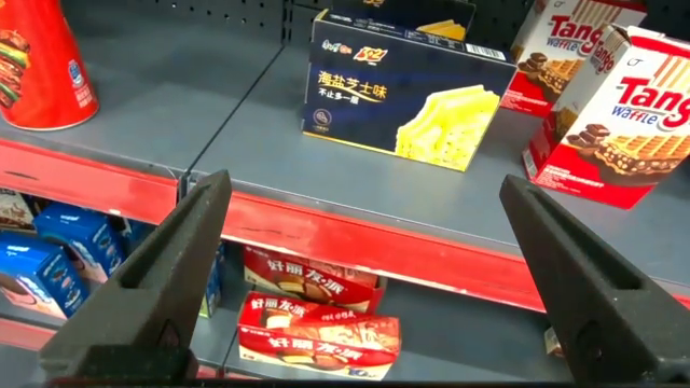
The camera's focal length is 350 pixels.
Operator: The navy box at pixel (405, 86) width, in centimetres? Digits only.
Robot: 10.8
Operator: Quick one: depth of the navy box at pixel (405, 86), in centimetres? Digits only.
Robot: 30.2
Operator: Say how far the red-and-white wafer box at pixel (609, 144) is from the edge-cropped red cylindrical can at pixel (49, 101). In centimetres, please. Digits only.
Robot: 46.7
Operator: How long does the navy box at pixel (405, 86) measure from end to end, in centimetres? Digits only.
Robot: 16.6
